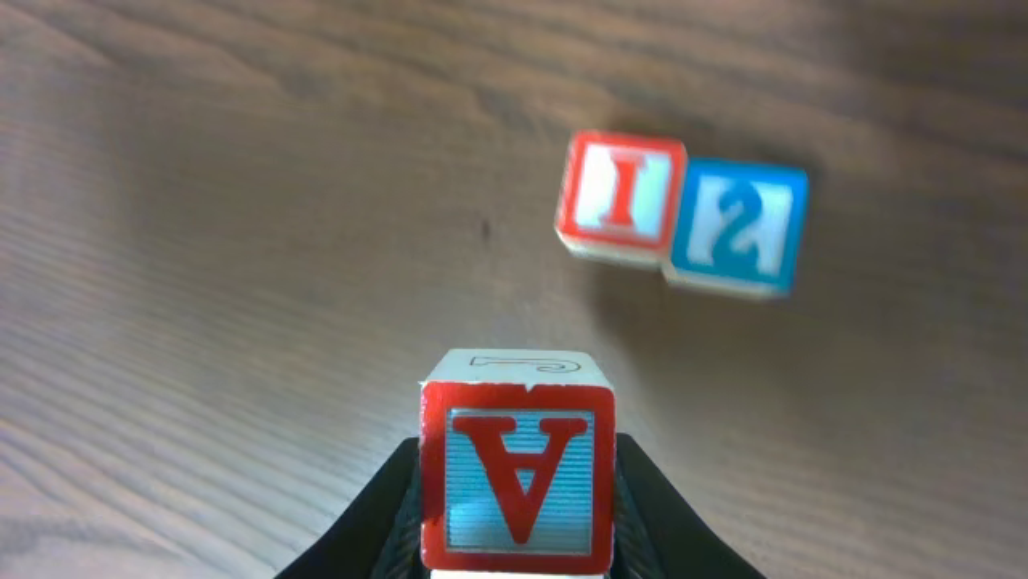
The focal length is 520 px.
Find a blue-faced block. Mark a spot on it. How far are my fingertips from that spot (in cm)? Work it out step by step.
Where the fingertips would meet: pixel (508, 479), depth ≈ 9.5 cm
Blue-faced block: pixel (733, 256), depth ≈ 13.1 cm
Ahead = object depth - fingertip depth = 13.1 - 9.5 = 3.6 cm
Right of the fingertips ≈ 5.7 cm
Down from the fingertips ≈ -4.3 cm
Straight-line distance = √(ahead² + right² + down²) = √(3.6² + 5.7² + (-4.3)²) = 8.0 cm
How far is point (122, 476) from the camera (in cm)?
20.4
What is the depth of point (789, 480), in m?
0.153
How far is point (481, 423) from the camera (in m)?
0.079
